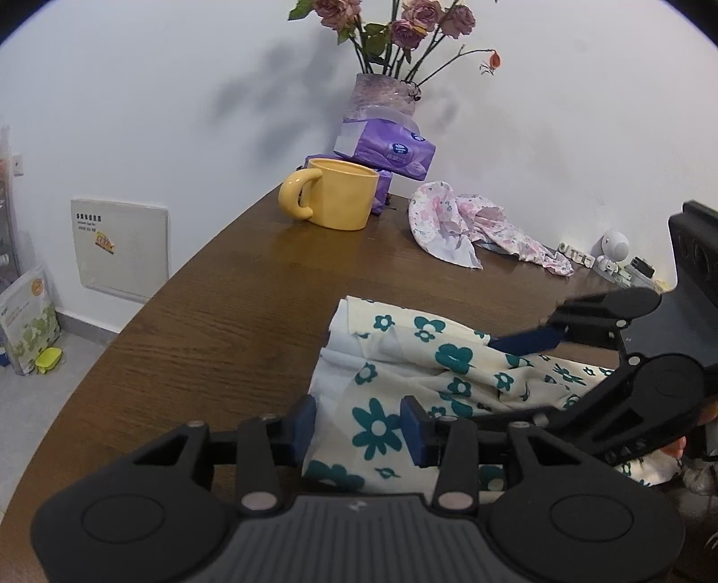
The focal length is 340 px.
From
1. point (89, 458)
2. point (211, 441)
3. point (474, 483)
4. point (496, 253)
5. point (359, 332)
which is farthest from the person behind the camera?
point (496, 253)

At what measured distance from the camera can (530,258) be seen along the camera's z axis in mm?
543

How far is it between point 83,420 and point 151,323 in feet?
0.297

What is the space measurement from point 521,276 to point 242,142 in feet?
2.159

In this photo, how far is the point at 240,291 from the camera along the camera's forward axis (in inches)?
10.12

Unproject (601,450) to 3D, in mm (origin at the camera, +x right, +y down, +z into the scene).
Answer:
(105, 54, 109)

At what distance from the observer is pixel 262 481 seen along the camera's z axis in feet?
0.215

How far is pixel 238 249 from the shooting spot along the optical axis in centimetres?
31.5

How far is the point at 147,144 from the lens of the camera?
64.9 centimetres

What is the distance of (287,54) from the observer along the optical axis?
1.783ft

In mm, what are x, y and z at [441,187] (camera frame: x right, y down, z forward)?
(123, -207, 462)

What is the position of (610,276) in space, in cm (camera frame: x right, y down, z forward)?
(68.5, -13.5, 71.5)

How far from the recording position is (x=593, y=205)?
0.683m

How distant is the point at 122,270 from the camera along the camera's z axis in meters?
0.852

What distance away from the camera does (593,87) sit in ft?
1.652

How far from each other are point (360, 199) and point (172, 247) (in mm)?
668

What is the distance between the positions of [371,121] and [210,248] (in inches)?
12.39

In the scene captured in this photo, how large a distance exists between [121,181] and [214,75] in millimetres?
404

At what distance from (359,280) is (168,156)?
2.353 ft

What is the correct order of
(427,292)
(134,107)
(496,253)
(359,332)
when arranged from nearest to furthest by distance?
(359,332), (427,292), (496,253), (134,107)

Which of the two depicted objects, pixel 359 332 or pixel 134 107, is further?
pixel 134 107

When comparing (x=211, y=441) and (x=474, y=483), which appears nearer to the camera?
(x=474, y=483)

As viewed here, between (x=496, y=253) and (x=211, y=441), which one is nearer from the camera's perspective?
(x=211, y=441)
